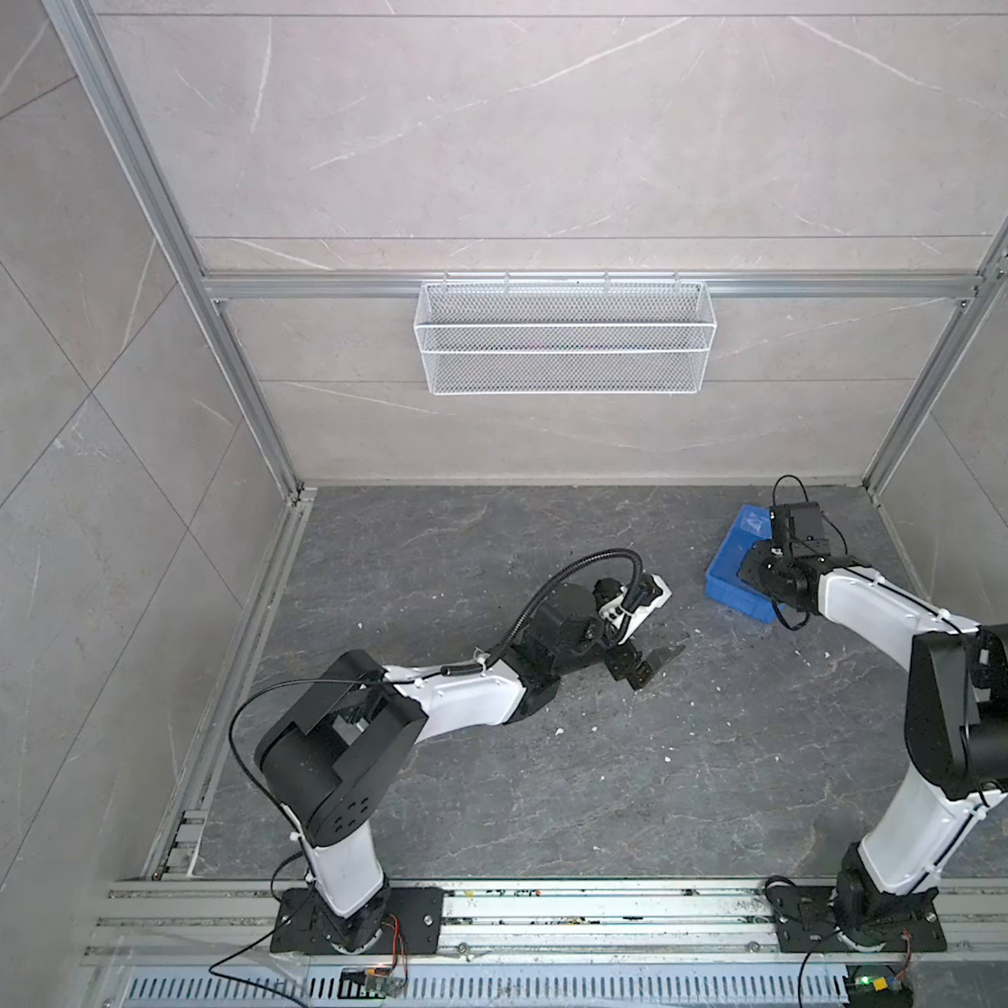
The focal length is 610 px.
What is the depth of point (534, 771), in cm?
87.1
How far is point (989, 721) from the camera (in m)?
0.504
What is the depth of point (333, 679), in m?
0.507
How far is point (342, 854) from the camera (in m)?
0.560
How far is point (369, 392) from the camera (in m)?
1.104
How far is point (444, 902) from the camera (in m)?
0.771
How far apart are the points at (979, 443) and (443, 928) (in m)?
1.058
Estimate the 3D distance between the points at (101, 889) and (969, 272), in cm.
147.6
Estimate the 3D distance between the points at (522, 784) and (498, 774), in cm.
3.8
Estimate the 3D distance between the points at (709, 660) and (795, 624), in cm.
20.8
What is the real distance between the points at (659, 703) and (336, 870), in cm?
51.8
